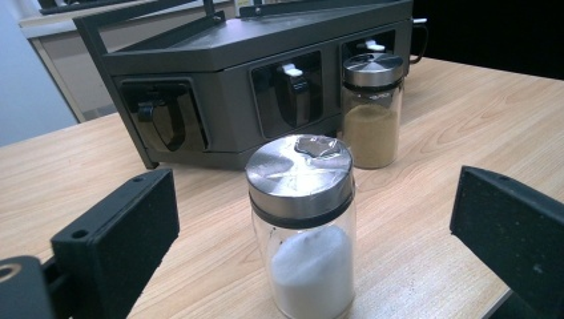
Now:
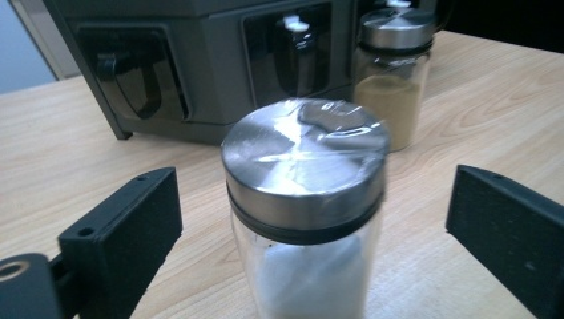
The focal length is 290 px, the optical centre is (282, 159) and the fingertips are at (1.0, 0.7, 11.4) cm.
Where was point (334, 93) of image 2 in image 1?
[327, 121]
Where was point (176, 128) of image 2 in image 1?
[197, 157]
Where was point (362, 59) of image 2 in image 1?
[347, 94]
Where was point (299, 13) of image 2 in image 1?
[295, 62]
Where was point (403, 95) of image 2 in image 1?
[383, 121]
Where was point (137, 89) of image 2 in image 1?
[167, 127]
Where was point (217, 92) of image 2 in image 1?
[232, 127]
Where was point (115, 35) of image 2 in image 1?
[150, 87]
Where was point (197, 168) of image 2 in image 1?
[217, 189]
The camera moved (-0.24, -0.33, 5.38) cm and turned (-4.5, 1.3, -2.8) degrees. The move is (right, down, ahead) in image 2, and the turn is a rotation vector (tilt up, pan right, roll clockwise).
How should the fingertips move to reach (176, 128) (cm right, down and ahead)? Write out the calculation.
In image 1: (197, 157)
Lens distortion: small
With the camera's turn undone = (197, 157) rotated by (4.5, -1.3, 2.8) degrees = (190, 130)
Disparity in x = 190 - 176 = 14 px
Pixels from centre = 190 - 282 = -92 px
Depth = (focal length · move right - pixels from centre · move ahead) / disparity = (290 · (-0.24) - (-92) · 5.38) / 14 = (-69.6 - (-494.96)) / 14 = 425.36 / 14 = 30.4 cm
Right of the camera = (x - centre x) · depth / focal length = (176 - 282) · 30.4 / 290 = -11.1 cm
Down from the camera = (y - centre y) · depth / focal length = (128 - 159) · 30.4 / 290 = -3.2 cm
From the fingertips = (right, down, depth) - fingertips = (-11.1, -3.2, 30.4) - (1.0, 0.7, 11.4) = (-12.1, -3.9, 19.0) cm
Between the fingers? no
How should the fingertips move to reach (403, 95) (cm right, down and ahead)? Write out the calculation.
In image 1: (383, 121)
Lens distortion: small
With the camera's turn undone = (383, 121) rotated by (4.5, -1.3, 2.8) degrees = (379, 103)
Disparity in x = 379 - 403 = -24 px
Pixels from centre = 379 - 282 = 97 px
Depth = (focal length · move right - pixels from centre · move ahead) / disparity = (290 · (-0.24) - 97 · 5.38) / (-24) = (-69.6 - 521.86) / (-24) = -591.46 / (-24) = 24.6 cm
Right of the camera ≈ 10.4 cm
Down from the camera ≈ -5.6 cm
From the fingertips = (right, down, depth) - fingertips = (10.4, -5.6, 24.6) - (1.0, 0.7, 11.4) = (9.4, -6.3, 13.2) cm
Between the fingers? no
